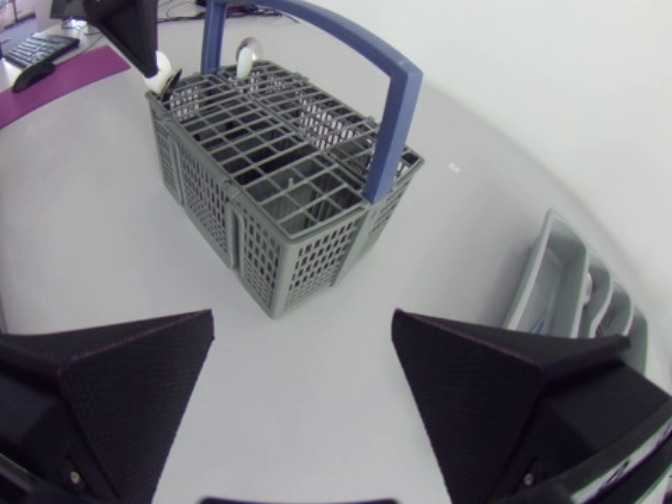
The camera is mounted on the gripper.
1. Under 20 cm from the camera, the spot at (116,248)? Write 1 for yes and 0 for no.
0
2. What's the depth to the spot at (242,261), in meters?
0.246 m.
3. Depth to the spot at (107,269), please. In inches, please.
9.8 in.
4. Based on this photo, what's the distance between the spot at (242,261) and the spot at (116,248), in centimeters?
14.4 cm.
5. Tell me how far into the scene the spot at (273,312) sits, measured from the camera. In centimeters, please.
25.7 cm.
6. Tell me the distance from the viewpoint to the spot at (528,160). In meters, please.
0.591 m.
